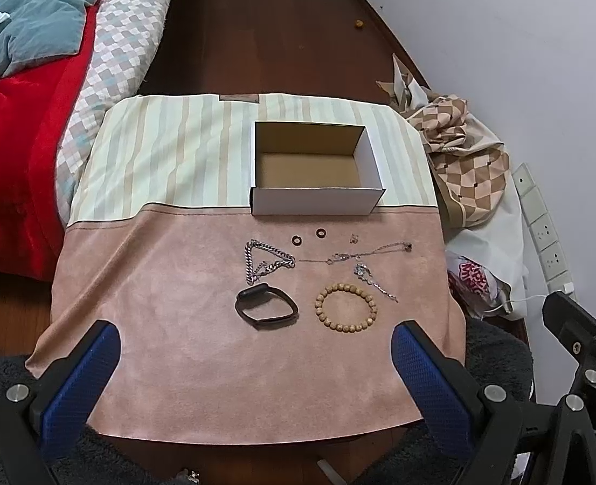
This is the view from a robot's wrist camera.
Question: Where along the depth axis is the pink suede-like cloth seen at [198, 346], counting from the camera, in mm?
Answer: It's about 383 mm away.

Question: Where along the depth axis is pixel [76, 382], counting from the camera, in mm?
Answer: It's about 72 mm away.

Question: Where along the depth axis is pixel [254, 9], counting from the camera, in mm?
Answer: It's about 1557 mm away.

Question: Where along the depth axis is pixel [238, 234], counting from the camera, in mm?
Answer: It's about 456 mm away.

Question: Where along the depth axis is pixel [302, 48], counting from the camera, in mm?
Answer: It's about 1413 mm away.

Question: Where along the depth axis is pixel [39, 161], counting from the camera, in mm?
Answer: It's about 401 mm away.

